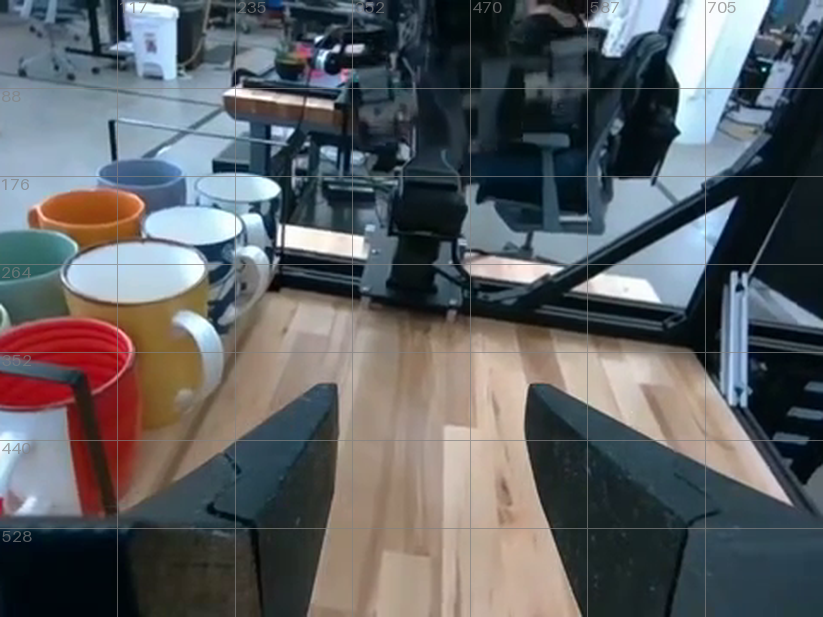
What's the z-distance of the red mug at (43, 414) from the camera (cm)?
27.7 centimetres
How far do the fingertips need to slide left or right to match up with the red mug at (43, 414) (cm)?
Left by 18.5 centimetres
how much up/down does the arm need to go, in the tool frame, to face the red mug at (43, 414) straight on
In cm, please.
Down by 8.7 centimetres
